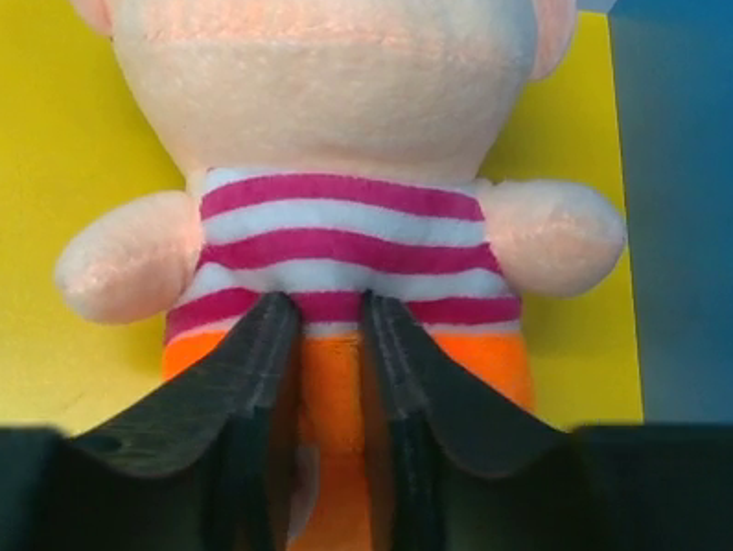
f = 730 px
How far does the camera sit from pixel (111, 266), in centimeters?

13.9 centimeters

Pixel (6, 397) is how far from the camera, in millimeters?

182 millimeters

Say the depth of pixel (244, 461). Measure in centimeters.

6.6 centimeters

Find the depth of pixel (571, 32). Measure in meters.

0.164 meters

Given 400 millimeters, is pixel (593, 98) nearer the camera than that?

yep

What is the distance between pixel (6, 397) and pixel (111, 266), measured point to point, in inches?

2.7 inches

